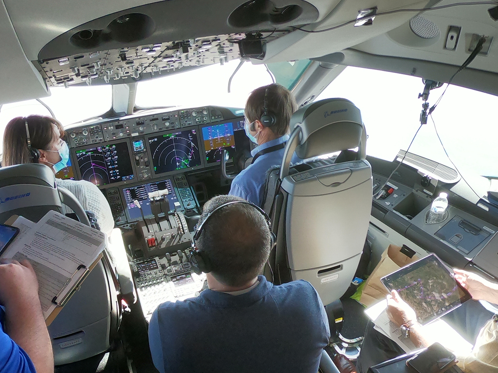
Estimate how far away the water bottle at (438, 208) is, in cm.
267.4
